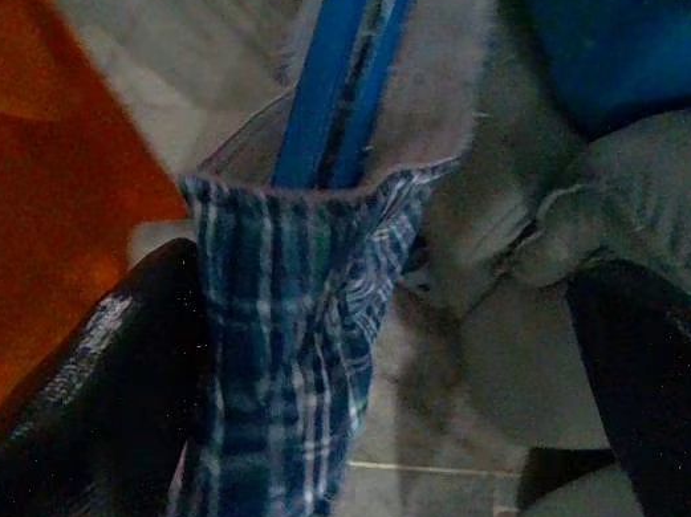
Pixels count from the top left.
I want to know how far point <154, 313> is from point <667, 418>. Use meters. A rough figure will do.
0.07m

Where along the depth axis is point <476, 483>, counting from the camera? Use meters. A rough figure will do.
0.73m

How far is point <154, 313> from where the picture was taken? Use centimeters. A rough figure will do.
7cm

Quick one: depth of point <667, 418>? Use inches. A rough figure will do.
3in

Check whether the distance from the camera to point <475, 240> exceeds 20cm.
yes

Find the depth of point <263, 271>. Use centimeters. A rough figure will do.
7cm

